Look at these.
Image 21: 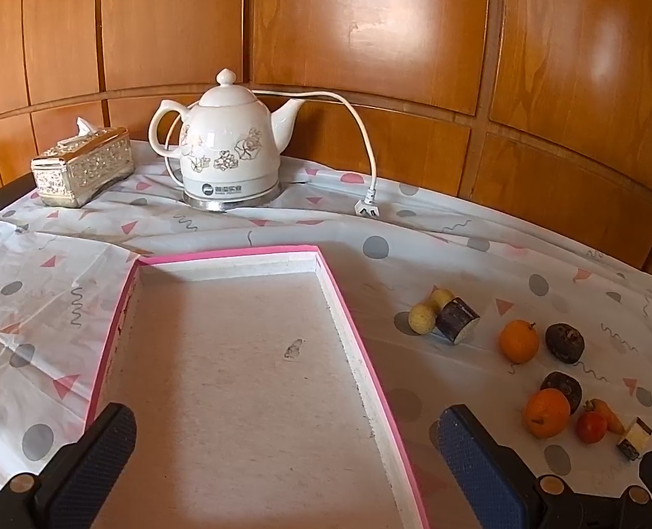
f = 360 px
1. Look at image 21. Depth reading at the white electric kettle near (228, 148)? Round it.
roughly 0.45 m
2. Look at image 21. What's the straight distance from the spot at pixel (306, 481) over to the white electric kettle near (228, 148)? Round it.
roughly 0.40 m
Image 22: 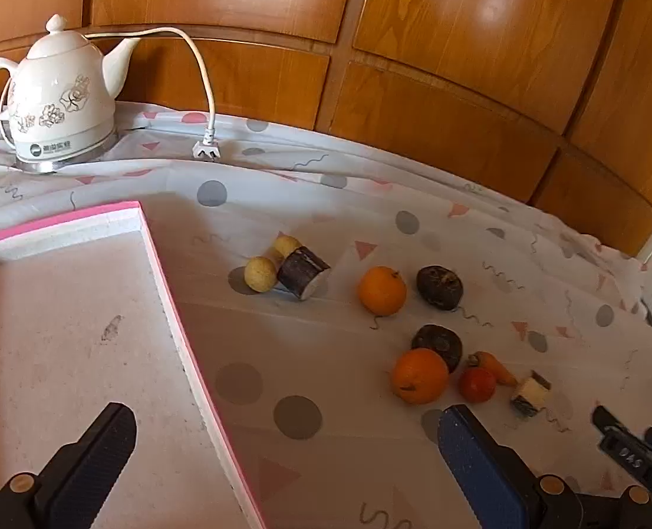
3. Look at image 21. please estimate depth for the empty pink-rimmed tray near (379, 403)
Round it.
roughly 0.22 m
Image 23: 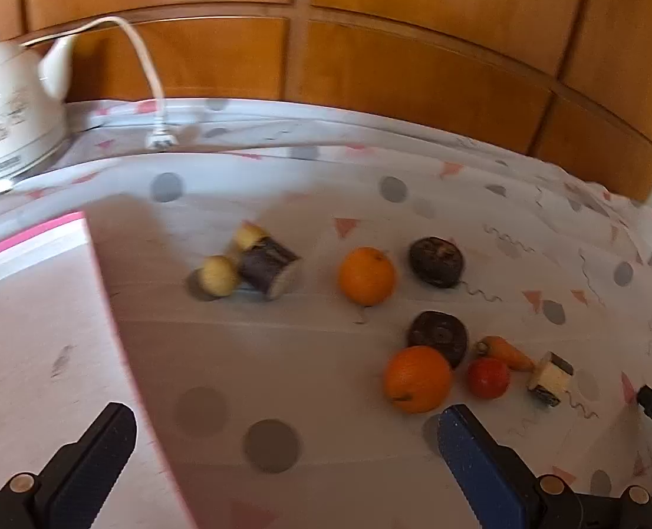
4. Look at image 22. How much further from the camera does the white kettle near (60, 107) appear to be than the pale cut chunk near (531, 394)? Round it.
roughly 0.05 m
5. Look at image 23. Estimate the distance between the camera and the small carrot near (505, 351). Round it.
roughly 0.23 m
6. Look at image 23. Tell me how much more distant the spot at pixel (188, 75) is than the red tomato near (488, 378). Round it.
roughly 0.19 m
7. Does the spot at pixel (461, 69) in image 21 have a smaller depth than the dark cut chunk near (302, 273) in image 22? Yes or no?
no
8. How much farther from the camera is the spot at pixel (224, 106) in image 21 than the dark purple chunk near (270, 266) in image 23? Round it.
0.22 m
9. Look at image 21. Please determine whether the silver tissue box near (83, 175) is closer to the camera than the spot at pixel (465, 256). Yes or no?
no
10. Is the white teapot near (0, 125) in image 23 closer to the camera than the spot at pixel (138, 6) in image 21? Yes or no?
yes
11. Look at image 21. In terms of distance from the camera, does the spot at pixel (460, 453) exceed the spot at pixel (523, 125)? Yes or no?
no
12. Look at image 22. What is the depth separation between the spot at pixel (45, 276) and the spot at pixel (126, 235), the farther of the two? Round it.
roughly 0.06 m
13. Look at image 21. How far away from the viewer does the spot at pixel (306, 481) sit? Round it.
roughly 0.19 m
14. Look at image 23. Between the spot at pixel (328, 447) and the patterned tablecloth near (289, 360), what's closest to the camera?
the spot at pixel (328, 447)
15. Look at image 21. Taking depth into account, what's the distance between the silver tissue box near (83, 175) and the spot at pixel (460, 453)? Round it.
roughly 0.63 m
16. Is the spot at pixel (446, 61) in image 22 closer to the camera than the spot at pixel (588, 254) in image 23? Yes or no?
no
